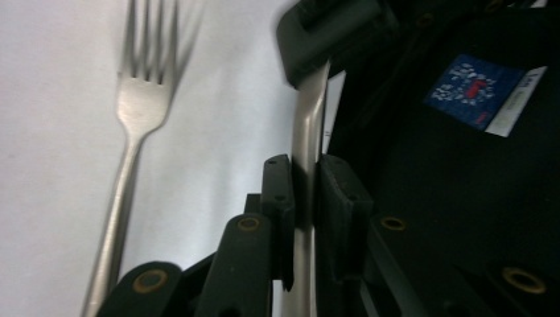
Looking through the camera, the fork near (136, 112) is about 138mm away.
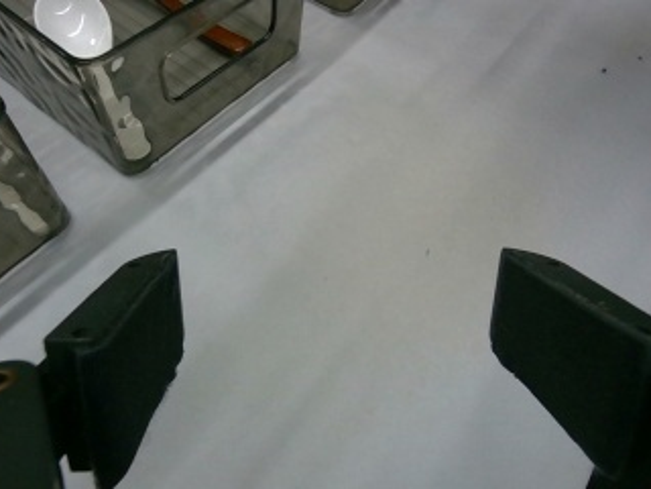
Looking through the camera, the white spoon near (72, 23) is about 262mm away.
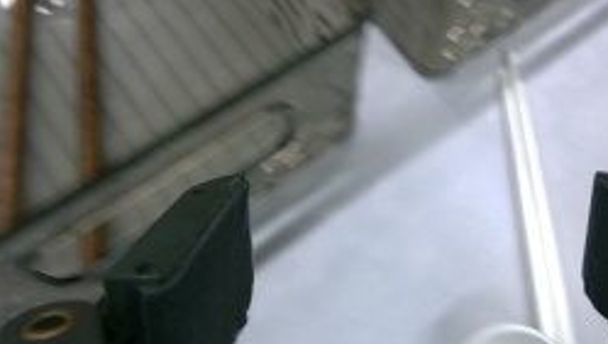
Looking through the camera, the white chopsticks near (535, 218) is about 202mm away.
